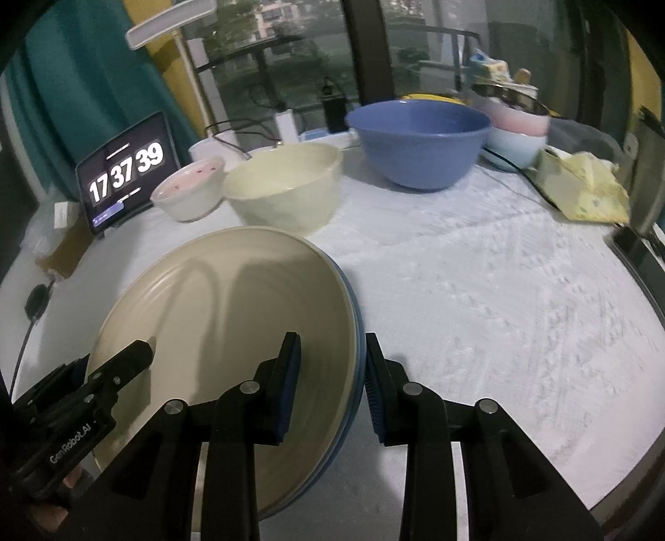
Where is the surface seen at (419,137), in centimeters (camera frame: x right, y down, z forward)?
(7.6, -11.2, 18.5)

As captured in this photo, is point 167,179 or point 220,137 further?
point 220,137

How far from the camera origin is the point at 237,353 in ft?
0.458

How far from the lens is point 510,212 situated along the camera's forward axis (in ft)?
0.717

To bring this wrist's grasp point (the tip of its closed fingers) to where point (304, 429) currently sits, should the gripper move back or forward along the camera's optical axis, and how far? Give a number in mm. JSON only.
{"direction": "back", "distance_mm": 29}

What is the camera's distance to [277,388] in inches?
3.04

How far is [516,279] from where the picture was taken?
0.166 meters

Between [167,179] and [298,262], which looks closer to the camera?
[298,262]

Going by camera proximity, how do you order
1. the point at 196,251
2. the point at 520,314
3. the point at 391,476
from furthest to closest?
1. the point at 196,251
2. the point at 520,314
3. the point at 391,476

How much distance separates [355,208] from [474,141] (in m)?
0.143

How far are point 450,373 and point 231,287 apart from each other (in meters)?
0.156

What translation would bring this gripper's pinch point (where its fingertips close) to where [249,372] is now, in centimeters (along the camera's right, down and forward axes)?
(-4.5, 2.0, 0.2)

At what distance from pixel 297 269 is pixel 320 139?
31.9 cm

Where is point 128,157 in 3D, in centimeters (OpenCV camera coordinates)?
(-39.9, -22.7, 35.3)

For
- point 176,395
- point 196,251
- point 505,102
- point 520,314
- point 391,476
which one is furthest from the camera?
point 505,102

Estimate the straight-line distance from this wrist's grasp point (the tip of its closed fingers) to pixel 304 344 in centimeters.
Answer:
1.4

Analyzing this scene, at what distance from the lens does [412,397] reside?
0.070 metres

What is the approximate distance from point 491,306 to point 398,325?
0.237 feet

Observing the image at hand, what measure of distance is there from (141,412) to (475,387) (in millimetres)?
215

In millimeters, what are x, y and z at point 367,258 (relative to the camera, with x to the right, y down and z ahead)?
(33, -11, 215)

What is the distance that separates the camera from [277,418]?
65 millimetres

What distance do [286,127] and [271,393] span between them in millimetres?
395

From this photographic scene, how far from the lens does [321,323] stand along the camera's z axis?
0.421ft

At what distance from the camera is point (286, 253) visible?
0.158m

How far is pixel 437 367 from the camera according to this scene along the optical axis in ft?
0.461

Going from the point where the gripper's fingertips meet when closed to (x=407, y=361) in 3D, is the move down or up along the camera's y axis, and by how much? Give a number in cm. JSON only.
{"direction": "down", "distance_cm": 2.0}

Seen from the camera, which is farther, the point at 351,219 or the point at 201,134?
the point at 201,134
